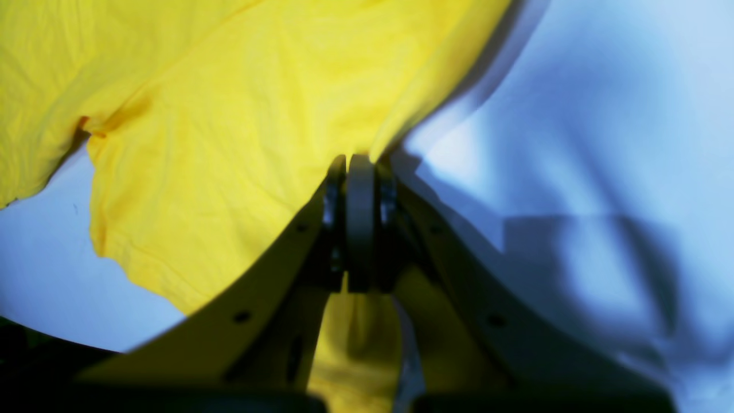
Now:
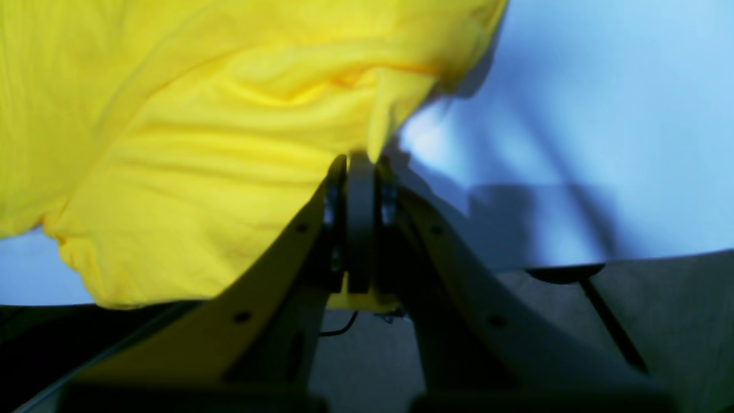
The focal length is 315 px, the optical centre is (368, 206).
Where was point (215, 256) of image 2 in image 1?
hidden
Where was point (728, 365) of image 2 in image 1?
out of view
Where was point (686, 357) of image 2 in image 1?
out of view
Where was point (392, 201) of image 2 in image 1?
on the gripper
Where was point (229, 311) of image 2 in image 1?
on the gripper
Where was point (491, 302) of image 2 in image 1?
on the gripper
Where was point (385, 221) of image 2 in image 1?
on the gripper
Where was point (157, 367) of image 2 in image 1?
on the gripper
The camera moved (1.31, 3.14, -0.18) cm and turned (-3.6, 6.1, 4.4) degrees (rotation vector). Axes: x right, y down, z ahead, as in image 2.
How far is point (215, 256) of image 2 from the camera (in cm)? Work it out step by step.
Same point in image 1: hidden, so can't triangulate
Depth ≈ 15.6 cm
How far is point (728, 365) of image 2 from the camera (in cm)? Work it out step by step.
Same point in image 1: out of view, so can't triangulate
Depth ≈ 77.7 cm
